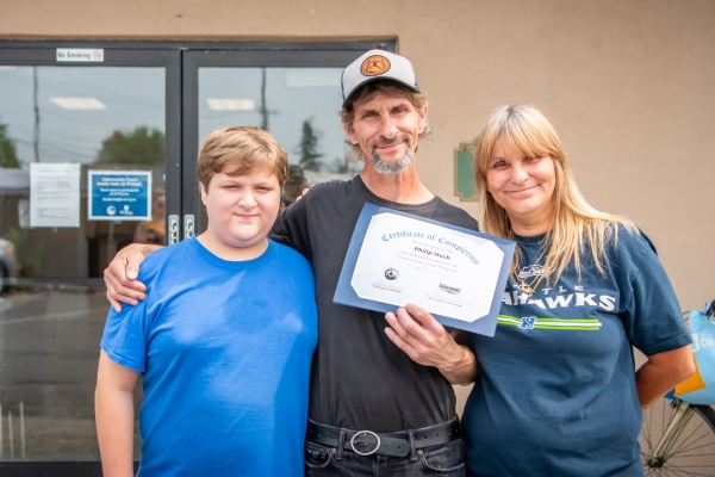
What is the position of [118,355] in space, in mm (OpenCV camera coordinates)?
(-686, 337, 1754)

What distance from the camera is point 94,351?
3941mm

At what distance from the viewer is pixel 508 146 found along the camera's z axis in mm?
1938

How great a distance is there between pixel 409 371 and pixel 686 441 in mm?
2693

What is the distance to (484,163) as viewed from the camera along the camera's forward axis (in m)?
2.03

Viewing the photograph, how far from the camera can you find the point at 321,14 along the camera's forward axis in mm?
3732

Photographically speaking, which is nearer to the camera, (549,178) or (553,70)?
(549,178)

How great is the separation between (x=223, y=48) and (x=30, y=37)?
120cm

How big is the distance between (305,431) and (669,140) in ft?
9.88

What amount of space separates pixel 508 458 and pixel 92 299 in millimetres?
3016

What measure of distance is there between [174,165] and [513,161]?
2501 mm

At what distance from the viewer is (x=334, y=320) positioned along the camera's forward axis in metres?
2.05

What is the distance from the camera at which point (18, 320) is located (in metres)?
3.96

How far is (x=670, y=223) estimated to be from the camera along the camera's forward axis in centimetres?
379

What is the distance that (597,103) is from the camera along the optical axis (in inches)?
148

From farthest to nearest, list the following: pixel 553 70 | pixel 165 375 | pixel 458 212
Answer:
pixel 553 70, pixel 458 212, pixel 165 375

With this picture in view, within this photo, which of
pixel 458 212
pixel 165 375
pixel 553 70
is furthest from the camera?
pixel 553 70

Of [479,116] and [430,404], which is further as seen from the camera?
[479,116]

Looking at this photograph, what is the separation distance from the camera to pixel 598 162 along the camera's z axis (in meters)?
3.78

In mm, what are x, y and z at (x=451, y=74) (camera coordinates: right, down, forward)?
(575, -1006, 3750)

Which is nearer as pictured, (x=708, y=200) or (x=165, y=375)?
(x=165, y=375)

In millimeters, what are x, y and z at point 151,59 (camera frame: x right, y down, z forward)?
(-1281, -1118, 3805)

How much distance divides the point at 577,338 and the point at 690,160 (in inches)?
100
